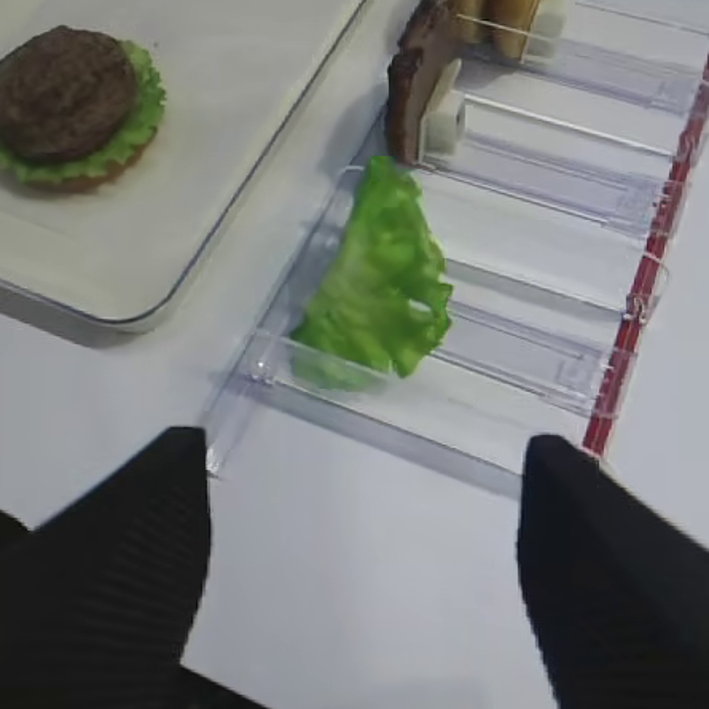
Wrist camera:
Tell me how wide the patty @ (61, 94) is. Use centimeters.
The patty @ (61, 94): about 8.9 centimeters.
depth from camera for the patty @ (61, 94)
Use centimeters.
It's 44.8 centimeters away.
